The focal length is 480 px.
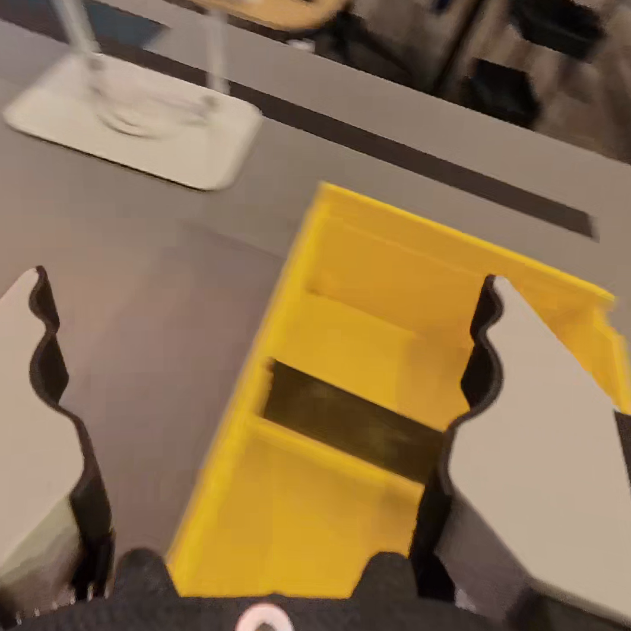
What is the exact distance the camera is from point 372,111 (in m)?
0.617

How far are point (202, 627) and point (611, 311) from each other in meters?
0.552

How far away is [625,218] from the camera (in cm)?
62.1

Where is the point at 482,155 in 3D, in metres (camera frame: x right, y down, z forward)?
(0.203, -0.202, 0.623)

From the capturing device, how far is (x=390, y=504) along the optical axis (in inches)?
13.00

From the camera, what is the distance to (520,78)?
2202 mm

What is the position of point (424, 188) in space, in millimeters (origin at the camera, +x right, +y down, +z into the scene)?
(118, -144, 552)

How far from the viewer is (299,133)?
55.1 centimetres

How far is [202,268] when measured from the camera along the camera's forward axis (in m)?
0.401

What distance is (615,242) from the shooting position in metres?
0.584

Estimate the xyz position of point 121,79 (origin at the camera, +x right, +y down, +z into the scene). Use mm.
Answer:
(-219, -265, 510)

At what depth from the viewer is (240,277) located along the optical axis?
407 mm

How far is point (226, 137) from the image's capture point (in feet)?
1.661
